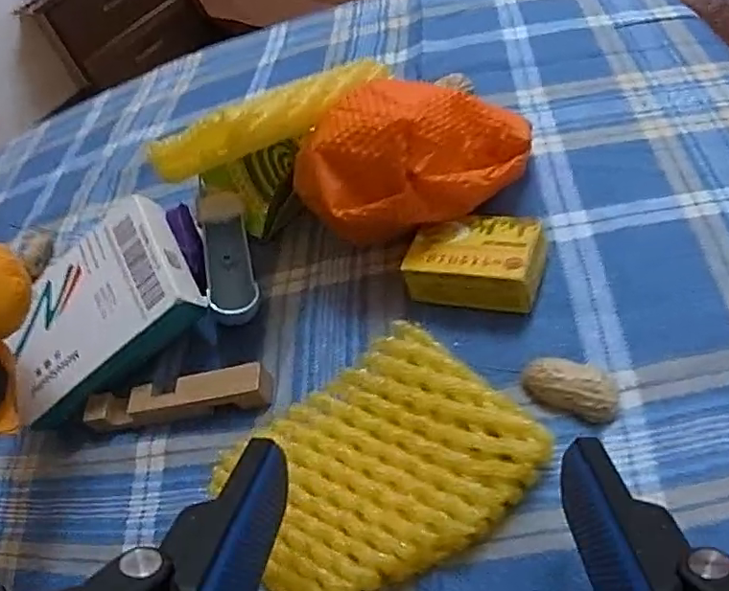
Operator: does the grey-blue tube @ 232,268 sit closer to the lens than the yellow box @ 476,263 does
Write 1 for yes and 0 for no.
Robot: 0
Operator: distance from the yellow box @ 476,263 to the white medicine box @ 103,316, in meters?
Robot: 0.128
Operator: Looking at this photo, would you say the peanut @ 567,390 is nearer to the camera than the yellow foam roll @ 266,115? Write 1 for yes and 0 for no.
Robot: 1
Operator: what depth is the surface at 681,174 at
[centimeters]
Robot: 19.2
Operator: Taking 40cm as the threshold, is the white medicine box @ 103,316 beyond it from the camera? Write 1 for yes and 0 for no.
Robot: 0
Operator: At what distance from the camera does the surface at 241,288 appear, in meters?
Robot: 0.202
